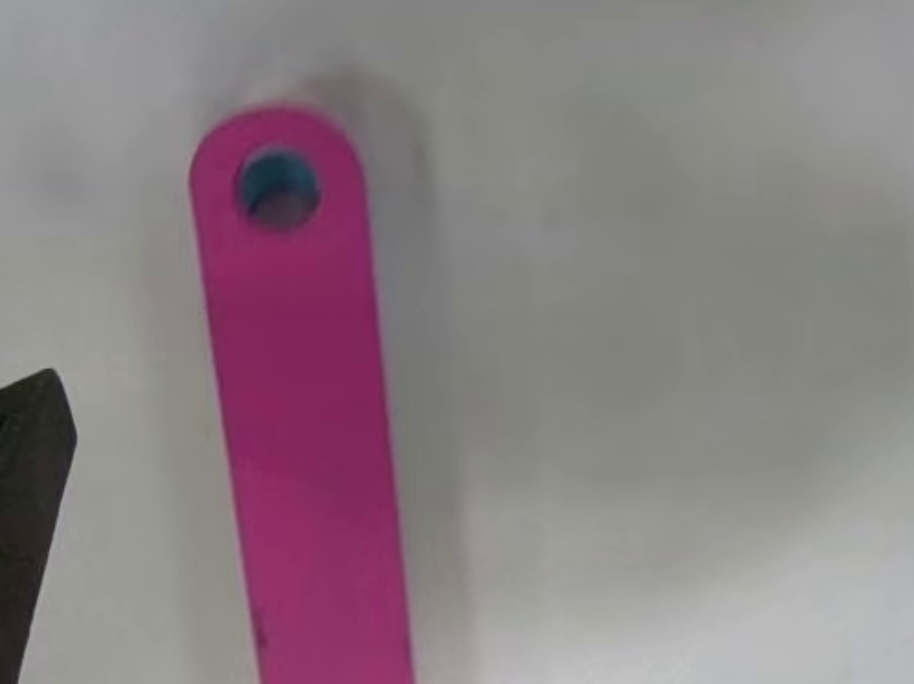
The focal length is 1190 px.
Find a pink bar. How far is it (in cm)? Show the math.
Position in the image: (314, 578)
Edge pixels: (246, 587), (406, 567)
Apparent size = sqrt((406 - 246)^2 + (587 - 567)^2) = 161 px
Physical size: about 2.0 cm
Distance from the camera = focal length * physical size / apparent size = 1190 * 2.0 / 161 = 14.8 cm
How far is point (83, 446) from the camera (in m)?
0.15
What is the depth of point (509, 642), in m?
0.16
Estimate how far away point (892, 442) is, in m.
0.16
